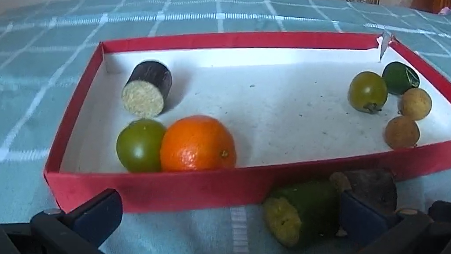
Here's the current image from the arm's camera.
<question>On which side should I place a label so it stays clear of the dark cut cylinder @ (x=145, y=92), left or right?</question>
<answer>Right</answer>
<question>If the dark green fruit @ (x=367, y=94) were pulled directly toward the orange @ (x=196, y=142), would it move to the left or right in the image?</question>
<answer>Left</answer>
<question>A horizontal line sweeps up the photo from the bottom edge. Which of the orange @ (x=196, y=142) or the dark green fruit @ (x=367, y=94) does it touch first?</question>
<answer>The orange</answer>
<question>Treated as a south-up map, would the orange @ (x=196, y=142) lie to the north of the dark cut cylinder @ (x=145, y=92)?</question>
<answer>Yes</answer>
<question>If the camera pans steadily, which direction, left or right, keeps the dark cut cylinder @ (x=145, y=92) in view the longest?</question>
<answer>Left</answer>
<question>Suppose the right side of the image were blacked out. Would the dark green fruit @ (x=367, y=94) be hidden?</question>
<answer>Yes</answer>
